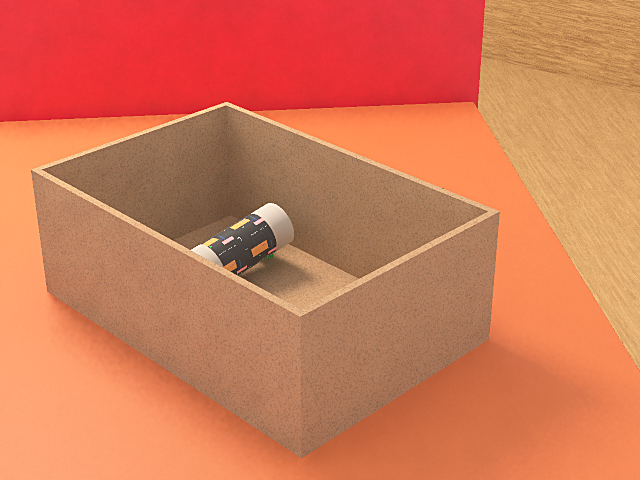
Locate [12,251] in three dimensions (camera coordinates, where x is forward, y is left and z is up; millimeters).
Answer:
(1999, 536, -20)

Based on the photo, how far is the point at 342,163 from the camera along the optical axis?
6.040ft

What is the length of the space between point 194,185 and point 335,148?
0.306 metres

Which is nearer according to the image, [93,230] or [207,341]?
[207,341]

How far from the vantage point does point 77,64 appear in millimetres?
2470

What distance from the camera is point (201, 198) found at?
6.705 feet

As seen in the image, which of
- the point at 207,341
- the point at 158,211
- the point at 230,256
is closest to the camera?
the point at 207,341

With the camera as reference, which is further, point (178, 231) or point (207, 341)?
point (178, 231)

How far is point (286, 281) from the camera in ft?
6.241

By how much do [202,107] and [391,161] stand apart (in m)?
0.482

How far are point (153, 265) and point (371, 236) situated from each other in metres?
0.401

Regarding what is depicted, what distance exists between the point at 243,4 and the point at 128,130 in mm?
366

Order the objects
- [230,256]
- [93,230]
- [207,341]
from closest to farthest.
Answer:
[207,341], [93,230], [230,256]

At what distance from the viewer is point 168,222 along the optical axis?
6.582 feet

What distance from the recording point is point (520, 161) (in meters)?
4.596

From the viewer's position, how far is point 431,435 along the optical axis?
1.549 meters

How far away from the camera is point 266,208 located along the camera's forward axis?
6.250ft

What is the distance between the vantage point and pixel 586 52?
533.4 centimetres

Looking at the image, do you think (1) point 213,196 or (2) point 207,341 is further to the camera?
(1) point 213,196

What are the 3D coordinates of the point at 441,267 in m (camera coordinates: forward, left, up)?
(1.590, -0.169, -0.038)

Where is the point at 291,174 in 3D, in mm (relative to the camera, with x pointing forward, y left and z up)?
(1944, 48, 111)

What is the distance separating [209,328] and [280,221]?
14.71 inches

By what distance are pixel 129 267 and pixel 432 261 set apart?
43.9cm
